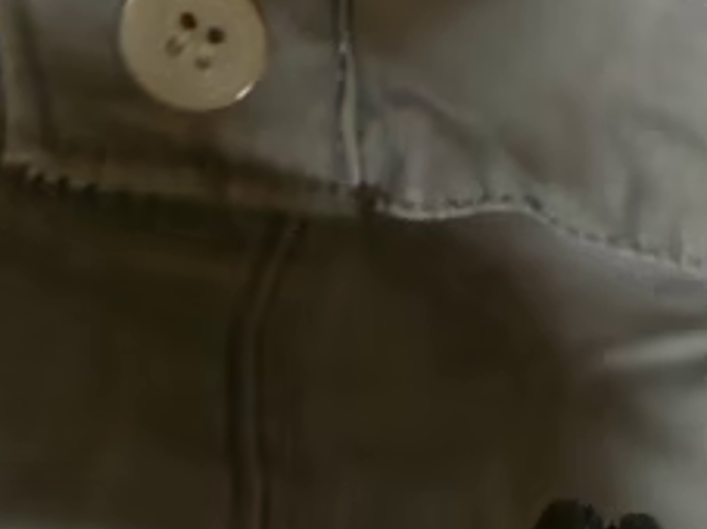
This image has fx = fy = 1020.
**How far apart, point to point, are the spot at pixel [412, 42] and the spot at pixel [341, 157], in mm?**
17

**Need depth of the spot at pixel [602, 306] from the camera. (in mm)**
132

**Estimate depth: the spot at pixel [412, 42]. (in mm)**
120

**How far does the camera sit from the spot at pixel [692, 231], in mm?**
124

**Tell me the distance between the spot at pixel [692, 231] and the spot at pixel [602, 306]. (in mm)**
16

